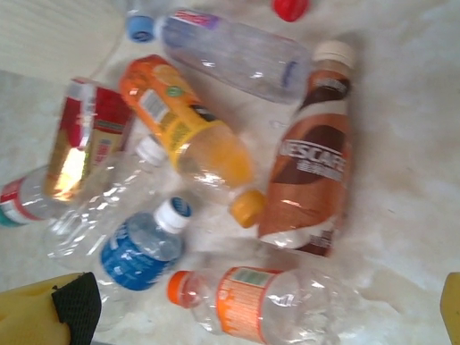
Distance from the fingertips to the brown bottle located at (308, 176): 15.0 centimeters.
Distance from the fingertips to the orange-capped bottle located at (259, 306): 16.3 centimeters.
